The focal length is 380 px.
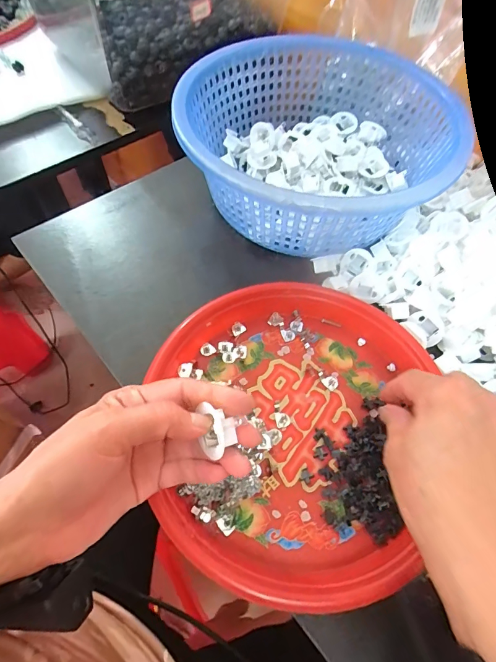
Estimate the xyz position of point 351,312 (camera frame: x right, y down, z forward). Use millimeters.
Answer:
(97, -17, 354)

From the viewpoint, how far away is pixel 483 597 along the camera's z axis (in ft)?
0.504

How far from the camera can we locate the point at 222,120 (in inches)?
17.43

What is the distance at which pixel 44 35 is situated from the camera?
59.2cm

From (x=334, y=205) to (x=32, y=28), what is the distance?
2.105ft

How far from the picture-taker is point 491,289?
330mm

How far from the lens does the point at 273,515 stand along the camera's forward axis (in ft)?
0.898

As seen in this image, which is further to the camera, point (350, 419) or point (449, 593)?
point (350, 419)

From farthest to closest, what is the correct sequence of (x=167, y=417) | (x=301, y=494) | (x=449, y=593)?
(x=301, y=494) → (x=167, y=417) → (x=449, y=593)

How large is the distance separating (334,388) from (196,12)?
45.8 cm

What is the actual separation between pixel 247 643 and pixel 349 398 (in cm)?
33.3

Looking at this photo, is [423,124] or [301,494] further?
[423,124]

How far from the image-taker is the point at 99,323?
0.357 meters

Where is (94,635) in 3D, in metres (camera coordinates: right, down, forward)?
(-0.110, 0.219, 0.273)

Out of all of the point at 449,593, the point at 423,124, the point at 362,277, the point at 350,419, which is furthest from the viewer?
the point at 423,124

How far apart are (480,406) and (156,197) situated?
0.390 metres

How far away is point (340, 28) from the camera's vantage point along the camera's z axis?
0.459m

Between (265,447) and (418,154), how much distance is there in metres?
0.353

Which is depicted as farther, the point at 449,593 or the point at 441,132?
the point at 441,132

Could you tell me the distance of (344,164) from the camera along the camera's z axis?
421 mm

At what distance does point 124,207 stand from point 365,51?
1.079ft

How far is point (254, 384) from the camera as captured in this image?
32.6 centimetres

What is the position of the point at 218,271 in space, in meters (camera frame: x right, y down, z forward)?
(-0.031, -0.062, 0.400)
